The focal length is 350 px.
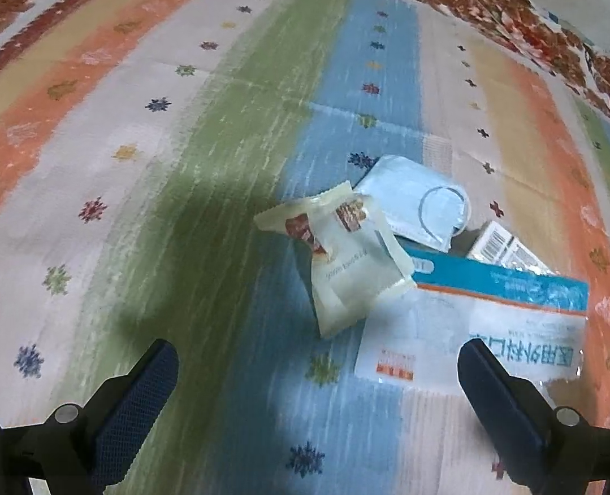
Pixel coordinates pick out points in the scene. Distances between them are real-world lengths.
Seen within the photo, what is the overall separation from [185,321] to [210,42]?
31.3 cm

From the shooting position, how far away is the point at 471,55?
469 millimetres

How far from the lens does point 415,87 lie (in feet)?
1.213

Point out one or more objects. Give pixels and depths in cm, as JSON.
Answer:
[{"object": "pale blue face mask", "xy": [416, 203], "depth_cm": 25.3}, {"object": "white-and-blue mask packet", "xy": [481, 327], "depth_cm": 21.2}, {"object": "small barcode box", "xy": [503, 243], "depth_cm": 22.6}, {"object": "striped bedspread", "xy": [86, 169], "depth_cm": 23.4}, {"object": "cream snack wrapper", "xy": [350, 265], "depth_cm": 19.3}]

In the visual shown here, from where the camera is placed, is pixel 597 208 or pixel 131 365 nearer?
pixel 131 365

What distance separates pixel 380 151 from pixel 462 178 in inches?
3.46

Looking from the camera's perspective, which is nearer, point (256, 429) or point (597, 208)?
point (256, 429)

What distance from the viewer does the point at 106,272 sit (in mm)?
204

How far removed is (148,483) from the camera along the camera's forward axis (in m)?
0.151

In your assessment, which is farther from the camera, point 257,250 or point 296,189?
point 296,189

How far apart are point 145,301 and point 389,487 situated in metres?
0.193

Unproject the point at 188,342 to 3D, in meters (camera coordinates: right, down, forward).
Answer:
(-0.071, 0.058, 0.197)

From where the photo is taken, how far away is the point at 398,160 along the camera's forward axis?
0.890 feet

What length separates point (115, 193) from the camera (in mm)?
231

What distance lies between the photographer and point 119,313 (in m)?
0.194

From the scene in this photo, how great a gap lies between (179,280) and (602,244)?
492 mm

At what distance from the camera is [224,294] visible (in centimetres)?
21.6

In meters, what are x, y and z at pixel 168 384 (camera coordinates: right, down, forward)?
(-0.045, 0.045, 0.101)
